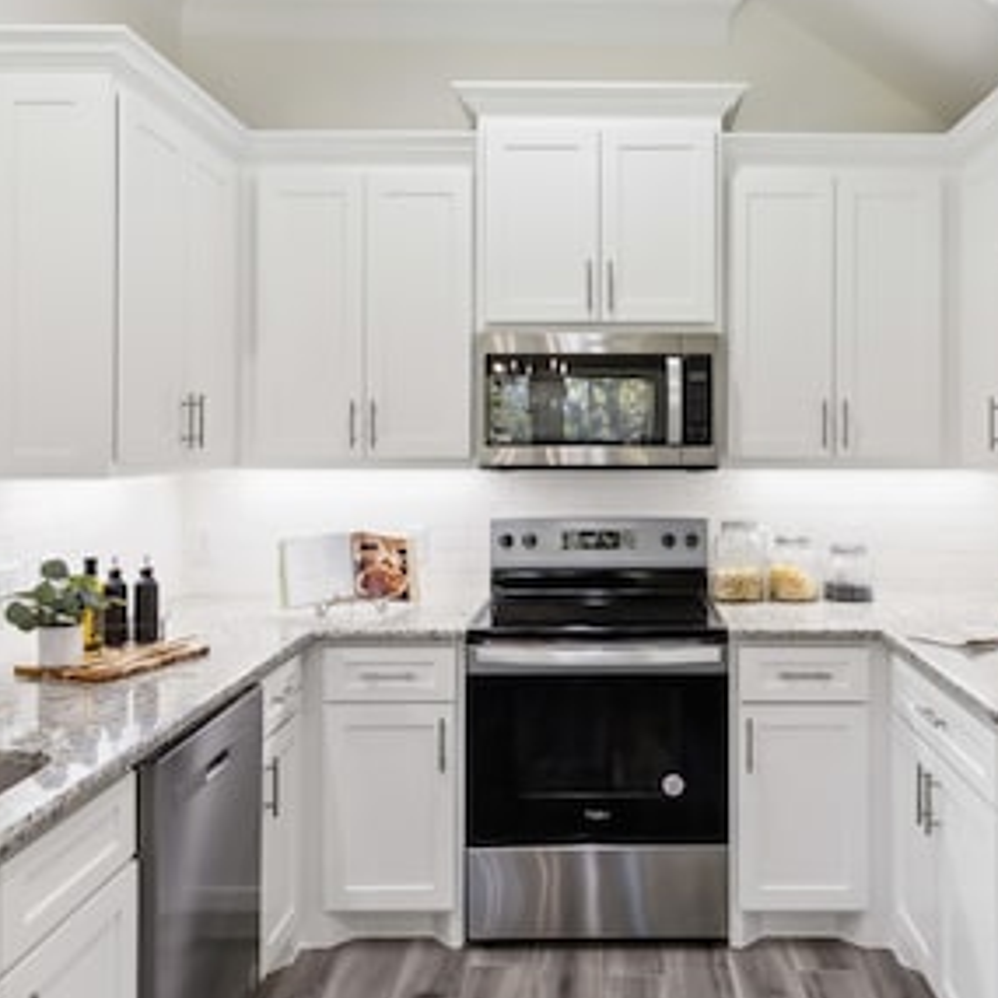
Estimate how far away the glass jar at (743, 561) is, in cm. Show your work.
Edge pixels: (740, 520), (740, 602)
Real span ≈ 26.8 cm
Apparent span = 602 - 520 = 82 px
Focal length ≈ 1110 px
Depth = focal length * real span / apparent span = 1110 * 26.8 / 82 = 362.8 cm
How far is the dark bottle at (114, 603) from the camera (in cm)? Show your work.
Edge pixels: (116, 558), (115, 648)
Real span ≈ 22.7 cm
Apparent span = sqrt((116 - 115)^2 + (648 - 558)^2) = 90 px
Depth = focal length * real span / apparent span = 1110 * 22.7 / 90 = 280.0 cm
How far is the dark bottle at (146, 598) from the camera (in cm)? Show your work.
Edge pixels: (146, 562), (147, 645)
Real span ≈ 21.3 cm
Apparent span = sqrt((147 - 146)^2 + (645 - 562)^2) = 83 px
Depth = focal length * real span / apparent span = 1110 * 21.3 / 83 = 284.9 cm
